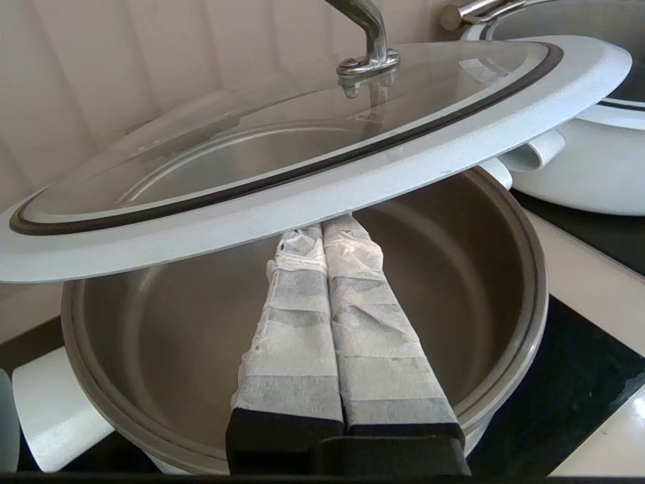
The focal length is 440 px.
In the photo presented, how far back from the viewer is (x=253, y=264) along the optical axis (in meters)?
0.416

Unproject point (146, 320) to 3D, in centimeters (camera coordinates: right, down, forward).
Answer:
(-14.8, 6.6, 35.2)

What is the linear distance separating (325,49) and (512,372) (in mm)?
449

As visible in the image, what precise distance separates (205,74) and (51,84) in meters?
0.157

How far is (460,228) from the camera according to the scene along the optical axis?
37.6 cm

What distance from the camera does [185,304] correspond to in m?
0.377

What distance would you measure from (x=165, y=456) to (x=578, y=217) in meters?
0.462

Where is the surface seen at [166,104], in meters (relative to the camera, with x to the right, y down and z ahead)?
(-0.173, -0.153, 0.471)

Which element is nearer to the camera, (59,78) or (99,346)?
(99,346)

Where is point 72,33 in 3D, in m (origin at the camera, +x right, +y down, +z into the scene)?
(-0.233, -0.195, 0.386)

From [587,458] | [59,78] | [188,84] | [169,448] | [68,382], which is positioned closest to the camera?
[169,448]

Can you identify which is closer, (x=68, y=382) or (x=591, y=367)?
(x=68, y=382)

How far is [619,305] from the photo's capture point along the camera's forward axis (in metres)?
0.399

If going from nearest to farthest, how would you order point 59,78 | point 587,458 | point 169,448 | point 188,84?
point 169,448 → point 587,458 → point 59,78 → point 188,84

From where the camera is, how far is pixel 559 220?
1.567 feet

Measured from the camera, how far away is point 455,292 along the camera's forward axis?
37.3cm

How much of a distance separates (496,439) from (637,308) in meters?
0.188

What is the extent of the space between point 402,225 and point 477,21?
296 millimetres

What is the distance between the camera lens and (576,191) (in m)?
0.455

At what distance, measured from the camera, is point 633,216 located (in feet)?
1.571

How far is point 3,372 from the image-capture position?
26.2cm

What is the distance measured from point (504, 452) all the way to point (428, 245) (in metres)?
0.175

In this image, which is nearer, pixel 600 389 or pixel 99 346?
pixel 99 346
